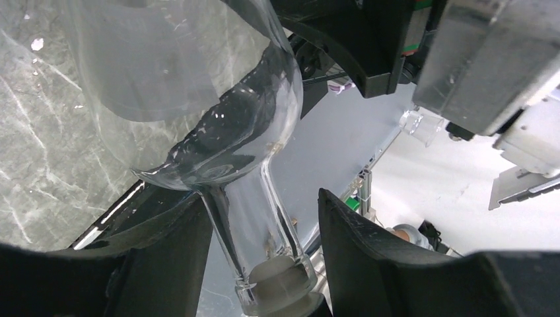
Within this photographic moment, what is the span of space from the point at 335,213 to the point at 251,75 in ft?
0.21

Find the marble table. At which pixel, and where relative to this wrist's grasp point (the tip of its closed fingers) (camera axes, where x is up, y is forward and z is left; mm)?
(34,165), offset (14, 57, 174)

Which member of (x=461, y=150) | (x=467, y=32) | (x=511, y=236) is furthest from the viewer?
(x=511, y=236)

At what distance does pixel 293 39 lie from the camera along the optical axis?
1.092 feet

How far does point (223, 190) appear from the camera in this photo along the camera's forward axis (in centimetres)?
12.2

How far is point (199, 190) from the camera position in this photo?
0.12 meters

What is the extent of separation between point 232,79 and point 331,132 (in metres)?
0.43

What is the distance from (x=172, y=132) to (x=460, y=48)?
0.316 feet

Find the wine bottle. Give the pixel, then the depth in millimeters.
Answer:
(218, 131), 111 millimeters

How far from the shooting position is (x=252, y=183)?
12.4 cm

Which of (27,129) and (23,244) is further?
(23,244)

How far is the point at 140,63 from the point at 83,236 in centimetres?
23.5

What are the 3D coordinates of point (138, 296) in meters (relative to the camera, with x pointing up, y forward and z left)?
(-0.032, 0.066, 0.033)

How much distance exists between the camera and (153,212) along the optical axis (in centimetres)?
31.2

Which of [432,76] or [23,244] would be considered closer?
[432,76]

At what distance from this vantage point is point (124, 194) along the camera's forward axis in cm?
27.5

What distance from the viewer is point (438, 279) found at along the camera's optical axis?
0.04m

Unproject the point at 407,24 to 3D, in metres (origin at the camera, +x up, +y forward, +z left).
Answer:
(0.056, 0.117, -0.053)

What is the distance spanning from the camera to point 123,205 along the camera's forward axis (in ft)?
0.92
